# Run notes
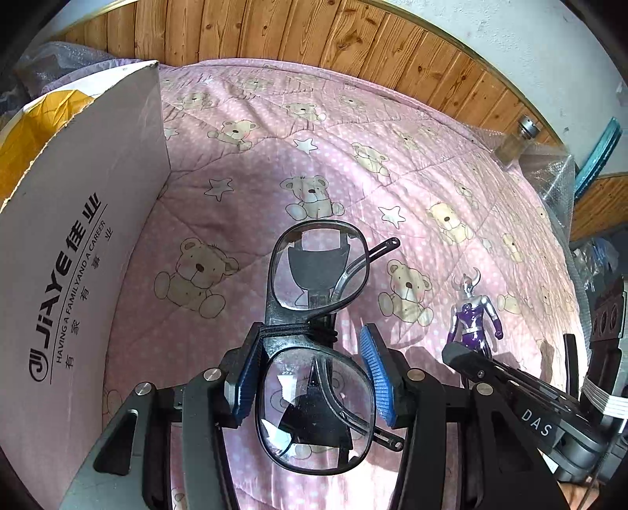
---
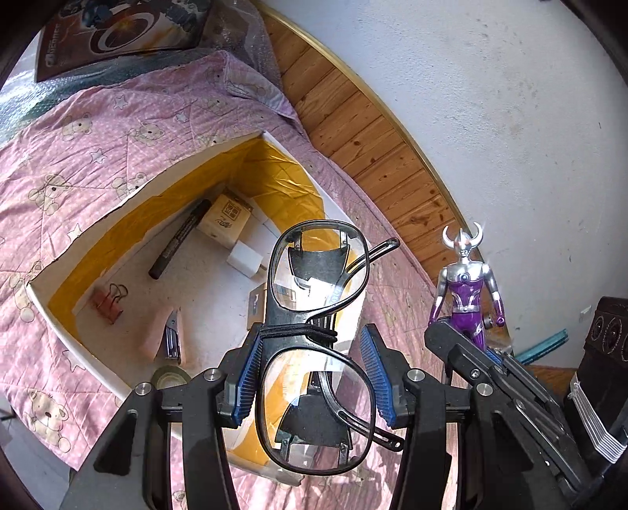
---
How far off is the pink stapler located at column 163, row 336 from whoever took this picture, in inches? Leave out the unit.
7.7
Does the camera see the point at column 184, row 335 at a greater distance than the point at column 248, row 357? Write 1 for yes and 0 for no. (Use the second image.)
1
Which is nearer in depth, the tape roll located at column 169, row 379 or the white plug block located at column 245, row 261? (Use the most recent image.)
tape roll
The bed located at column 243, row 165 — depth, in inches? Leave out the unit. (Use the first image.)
8.7
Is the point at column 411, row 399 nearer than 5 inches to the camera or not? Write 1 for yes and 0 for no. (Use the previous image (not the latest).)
1
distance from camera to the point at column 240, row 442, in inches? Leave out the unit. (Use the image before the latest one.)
4.6
